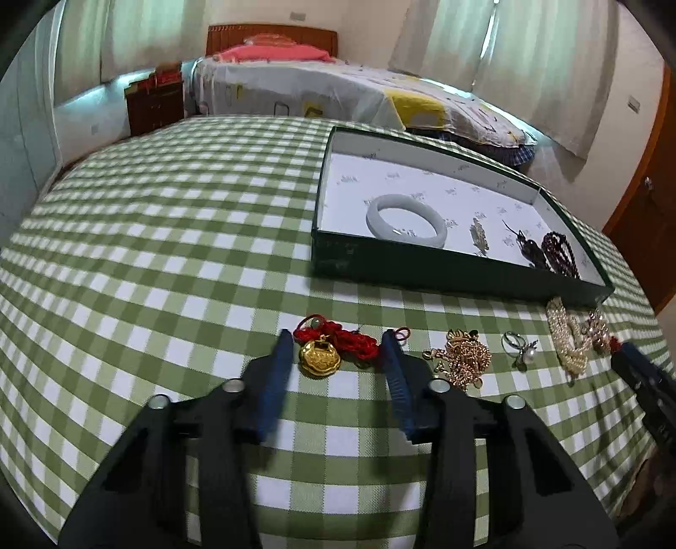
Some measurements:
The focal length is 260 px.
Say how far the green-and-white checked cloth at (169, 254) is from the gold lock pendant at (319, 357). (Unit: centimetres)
12.6
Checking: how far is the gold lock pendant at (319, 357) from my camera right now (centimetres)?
11.8
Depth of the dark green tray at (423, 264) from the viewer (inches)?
5.9
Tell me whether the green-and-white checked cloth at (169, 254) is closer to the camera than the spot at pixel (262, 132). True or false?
true
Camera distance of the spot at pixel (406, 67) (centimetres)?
154.7
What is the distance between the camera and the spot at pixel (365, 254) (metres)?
0.145
